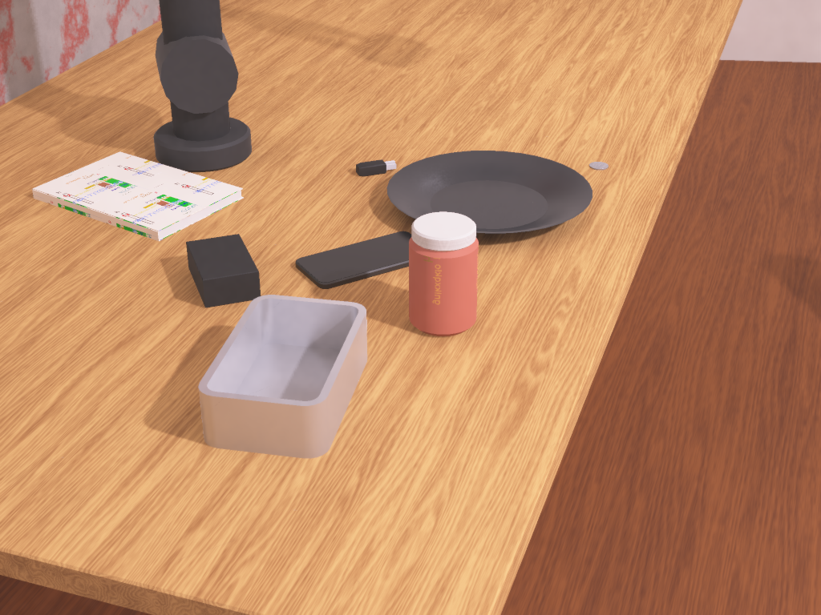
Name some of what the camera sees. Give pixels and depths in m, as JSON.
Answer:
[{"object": "plate", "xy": [492, 190], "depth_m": 1.539}, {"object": "phone", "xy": [357, 260], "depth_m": 1.358}]

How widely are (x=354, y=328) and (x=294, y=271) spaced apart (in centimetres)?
24.1

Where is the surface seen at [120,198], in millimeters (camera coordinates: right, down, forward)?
(-361, -136, 1497)

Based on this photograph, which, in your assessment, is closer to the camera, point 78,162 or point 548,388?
point 548,388

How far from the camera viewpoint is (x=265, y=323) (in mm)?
1197

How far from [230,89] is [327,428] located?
0.67m

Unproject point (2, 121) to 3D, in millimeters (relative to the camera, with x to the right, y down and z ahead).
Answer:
(-602, -275, 1772)

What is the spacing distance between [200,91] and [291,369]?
1.772ft

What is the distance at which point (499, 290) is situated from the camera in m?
1.31

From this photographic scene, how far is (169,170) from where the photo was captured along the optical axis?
5.160 feet

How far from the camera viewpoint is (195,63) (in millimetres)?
1538

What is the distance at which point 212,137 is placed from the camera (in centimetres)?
160.9

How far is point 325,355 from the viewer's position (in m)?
1.19

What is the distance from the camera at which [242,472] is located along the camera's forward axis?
40.52 inches

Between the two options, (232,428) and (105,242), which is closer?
(232,428)

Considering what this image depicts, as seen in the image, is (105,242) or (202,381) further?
(105,242)

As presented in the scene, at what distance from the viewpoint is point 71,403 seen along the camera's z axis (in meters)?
1.12

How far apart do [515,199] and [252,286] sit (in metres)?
0.39
